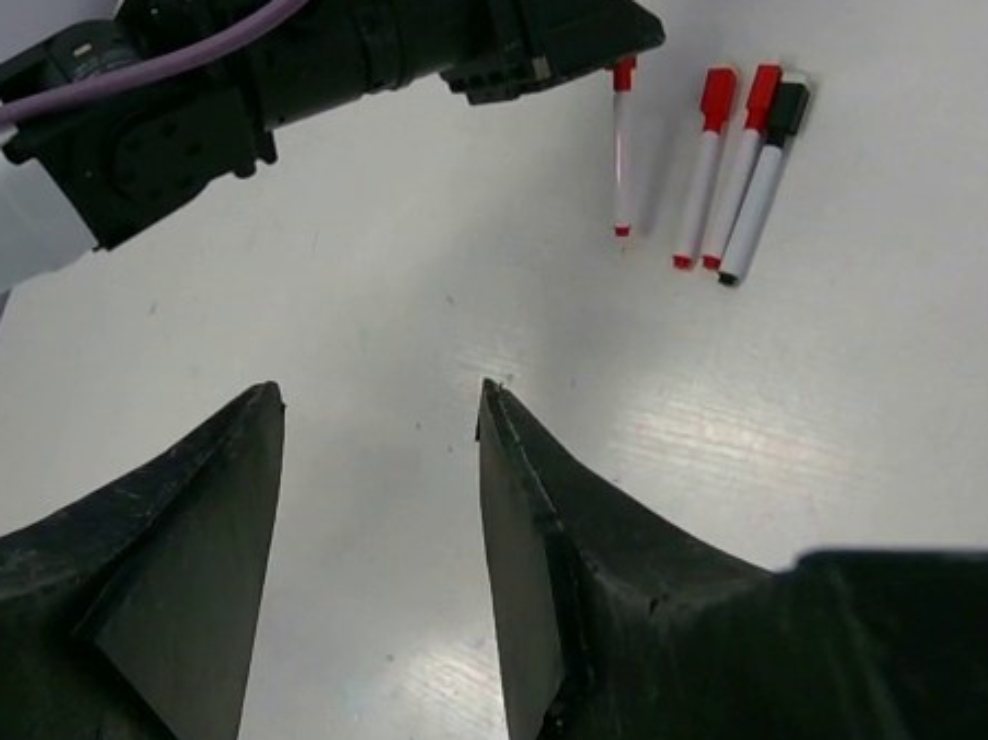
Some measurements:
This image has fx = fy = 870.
- How far away from the viewer does the red cap at column 719, row 97 sit? Tell me briefly.
- The red cap at column 719, row 97 sits 0.441 m from the camera.
- Horizontally speaking, is the red cap at column 719, row 97 right of the tool tip? (Y/N)
- Y
